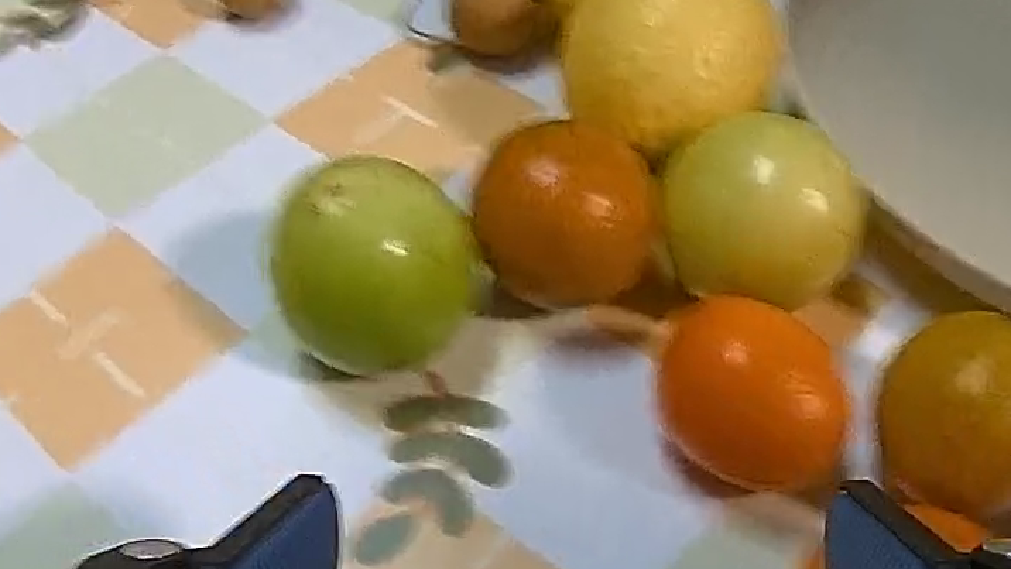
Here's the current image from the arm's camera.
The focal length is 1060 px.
1. Approaching the orange seen at (747, 380) to sweep it apart from the green fruit seen at (372, 259): come at it from the left or right, in camera terms?
Left.
2. If the green fruit seen at (372, 259) were stacked directly on top of the orange seen at (747, 380), which way would the green fruit seen at (372, 259) have to shift sideways in the image: left or right?
Right.
